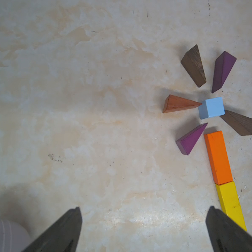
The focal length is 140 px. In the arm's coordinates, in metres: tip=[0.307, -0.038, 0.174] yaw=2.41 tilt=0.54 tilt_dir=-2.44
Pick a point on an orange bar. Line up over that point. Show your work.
Orange bar: at (218, 156)
Spot straight below the gripper: (133, 169)
Offset right in the image ≈ 0.152 m
Offset up in the image ≈ 0.021 m
Image right, in the arm's axes = (cos(yaw), sin(yaw)) = (cos(2.41), sin(2.41)) = (-0.744, 0.668)
Image up, in the arm's axes = (-sin(yaw), cos(yaw)) = (-0.668, -0.744)
Move = offset right · image right + offset up · image up = 0.152 · (-0.744, 0.668) + 0.021 · (-0.668, -0.744) = (-0.127, 0.086) m
Goal = tip + move = (0.307, -0.038) + (-0.127, 0.086) = (0.180, 0.048) m
Distance to move = √((-0.127)² + 0.086²) = 0.153 m
Lined up before moving (within 0.02 m)? 0.153 ≥ 0.02, so no
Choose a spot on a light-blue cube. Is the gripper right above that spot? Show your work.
Light-blue cube: at (212, 108)
Spot straight below the gripper: (133, 169)
Offset right in the image ≈ 0.135 m
Offset up in the image ≈ 0.100 m
Image right, in the arm's axes = (cos(yaw), sin(yaw)) = (cos(2.41), sin(2.41)) = (-0.744, 0.668)
Image up, in the arm's axes = (-sin(yaw), cos(yaw)) = (-0.668, -0.744)
Move = offset right · image right + offset up · image up = 0.135 · (-0.744, 0.668) + 0.100 · (-0.668, -0.744) = (-0.167, 0.016) m
Goal = tip + move = (0.307, -0.038) + (-0.167, 0.016) = (0.140, -0.022) m
Distance to move = √((-0.167)² + 0.016²) = 0.168 m
Lined up (within 0.02 m)? 0.168 ≥ 0.02, so no
